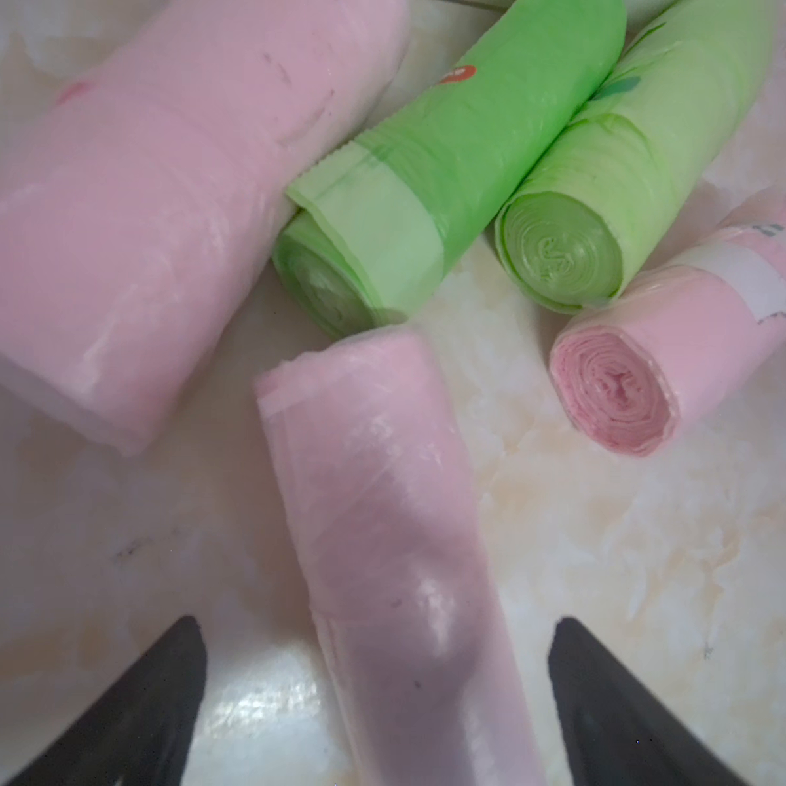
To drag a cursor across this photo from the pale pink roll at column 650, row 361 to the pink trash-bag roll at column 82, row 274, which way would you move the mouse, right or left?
left
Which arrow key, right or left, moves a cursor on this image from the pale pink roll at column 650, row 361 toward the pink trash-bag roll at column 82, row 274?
left
